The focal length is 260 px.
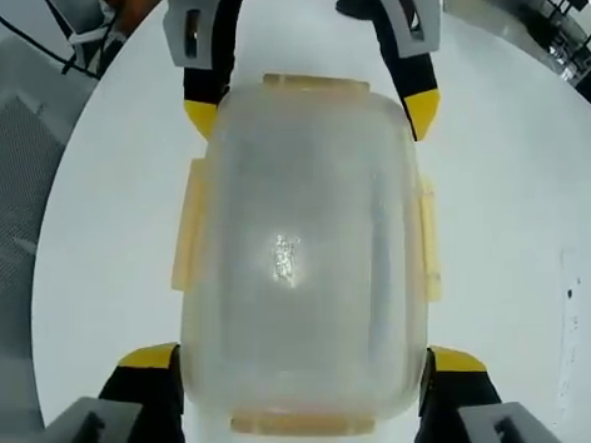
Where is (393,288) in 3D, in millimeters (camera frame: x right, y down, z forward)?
(41, 28, 104)

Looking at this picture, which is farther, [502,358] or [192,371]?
[502,358]

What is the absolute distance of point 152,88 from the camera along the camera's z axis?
228 millimetres

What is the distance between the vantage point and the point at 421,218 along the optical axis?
114 mm

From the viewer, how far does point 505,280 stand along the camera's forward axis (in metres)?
0.178

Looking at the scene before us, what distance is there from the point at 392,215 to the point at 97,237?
0.223 m

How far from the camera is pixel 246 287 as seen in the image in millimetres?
103

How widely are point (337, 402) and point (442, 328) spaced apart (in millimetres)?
123

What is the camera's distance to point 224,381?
0.091 metres

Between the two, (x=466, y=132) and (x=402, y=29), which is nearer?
(x=402, y=29)

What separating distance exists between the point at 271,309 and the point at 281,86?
0.112 m

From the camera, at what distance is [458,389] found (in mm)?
61

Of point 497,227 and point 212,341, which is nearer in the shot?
point 212,341

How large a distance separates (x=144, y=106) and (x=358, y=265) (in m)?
0.253

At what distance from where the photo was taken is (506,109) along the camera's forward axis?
0.243 m

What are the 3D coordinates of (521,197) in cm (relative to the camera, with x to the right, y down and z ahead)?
(24.1, -2.6, 20.4)

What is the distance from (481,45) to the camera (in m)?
0.290
